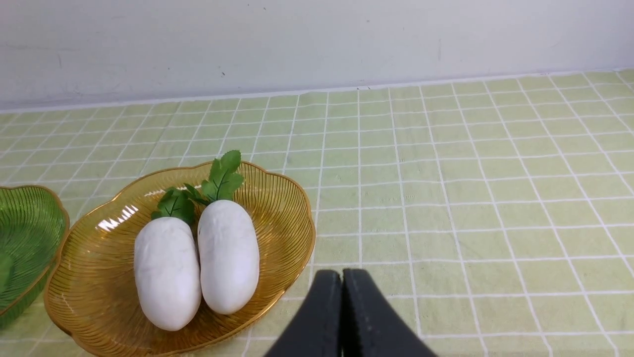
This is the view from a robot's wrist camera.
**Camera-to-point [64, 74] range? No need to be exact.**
About 30 inches

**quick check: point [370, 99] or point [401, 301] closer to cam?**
Point [401, 301]

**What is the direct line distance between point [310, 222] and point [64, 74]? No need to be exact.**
About 22 inches

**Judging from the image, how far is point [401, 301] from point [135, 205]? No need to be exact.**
About 12 inches

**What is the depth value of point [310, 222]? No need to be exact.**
About 17 inches

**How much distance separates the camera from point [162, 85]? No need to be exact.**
About 30 inches

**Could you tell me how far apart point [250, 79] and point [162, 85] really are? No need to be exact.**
About 6 inches

